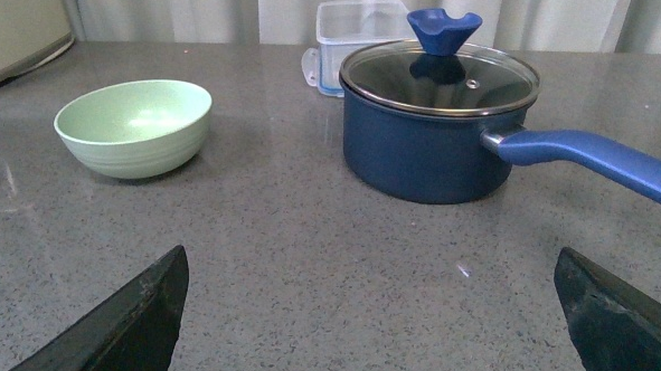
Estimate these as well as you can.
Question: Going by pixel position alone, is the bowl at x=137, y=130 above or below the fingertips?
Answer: Above.

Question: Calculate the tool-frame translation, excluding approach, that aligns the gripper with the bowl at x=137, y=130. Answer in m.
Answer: Left 0.208 m / down 0.137 m.

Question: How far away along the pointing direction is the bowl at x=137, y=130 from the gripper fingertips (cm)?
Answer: Around 34.0 cm.

